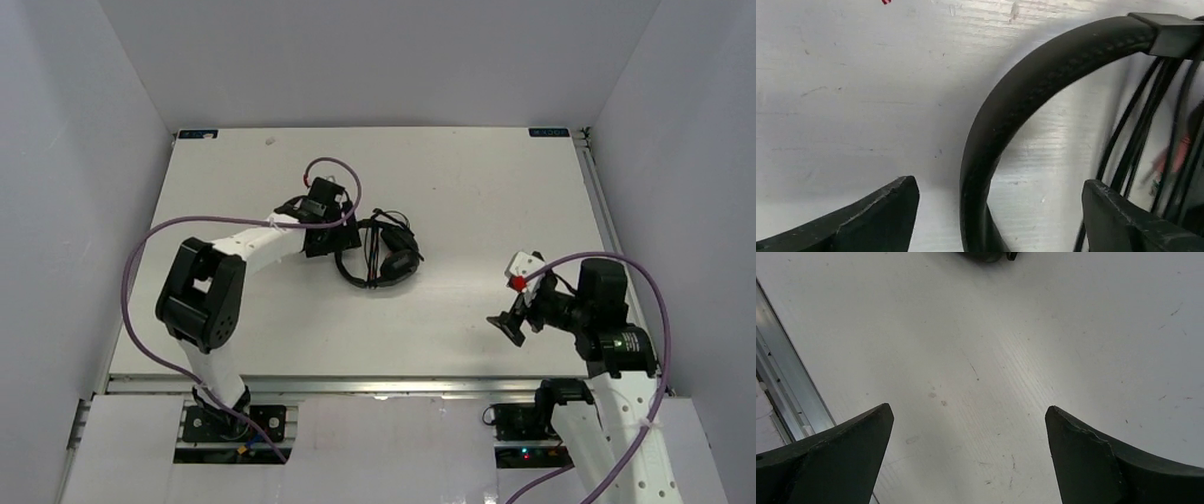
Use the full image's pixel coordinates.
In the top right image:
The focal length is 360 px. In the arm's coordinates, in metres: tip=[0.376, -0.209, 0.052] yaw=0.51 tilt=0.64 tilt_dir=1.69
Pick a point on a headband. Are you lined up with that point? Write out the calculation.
Headband: at (1000, 152)
Going straight down, the gripper lands at: (983, 161)
Offset right in the image ≈ -0.001 m
Offset up in the image ≈ 0.018 m
Image right, in the arm's axes = (cos(yaw), sin(yaw)) = (cos(0.51), sin(0.51)) = (0.873, 0.488)
Image up, in the arm's axes = (-sin(yaw), cos(yaw)) = (-0.488, 0.873)
Move = offset right * image right + offset up * image up = -0.001 * (0.873, 0.488) + 0.018 * (-0.488, 0.873) = (-0.010, 0.015) m
Goal = tip + move = (0.376, -0.209) + (-0.010, 0.015) = (0.366, -0.194) m
Length of the move = sqrt((-0.010)^2 + 0.015^2) = 0.018 m
Lined up (within 0.02 m)? 0.018 < 0.02, so yes
